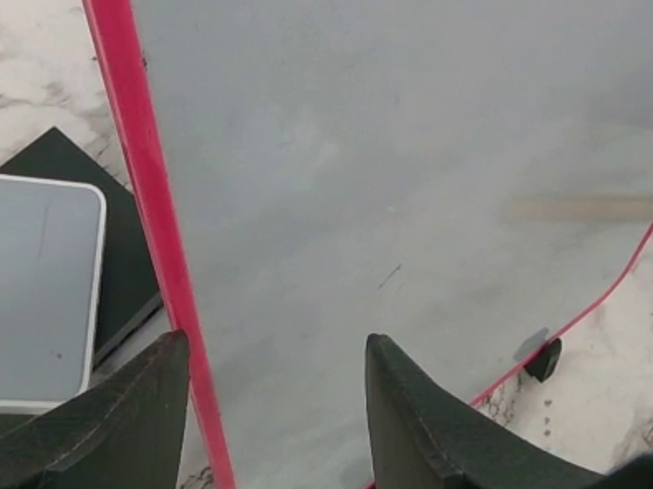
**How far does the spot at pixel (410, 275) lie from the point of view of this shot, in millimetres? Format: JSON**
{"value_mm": 203}

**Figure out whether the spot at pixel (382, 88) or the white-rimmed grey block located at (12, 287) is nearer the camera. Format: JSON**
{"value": "spot at pixel (382, 88)"}

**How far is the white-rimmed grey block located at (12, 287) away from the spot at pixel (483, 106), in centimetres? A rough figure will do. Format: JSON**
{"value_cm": 21}

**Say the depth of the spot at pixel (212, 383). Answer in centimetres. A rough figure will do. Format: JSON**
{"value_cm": 16}

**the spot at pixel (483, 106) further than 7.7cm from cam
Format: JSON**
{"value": true}

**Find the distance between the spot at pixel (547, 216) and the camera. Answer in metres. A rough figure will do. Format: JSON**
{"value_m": 0.25}

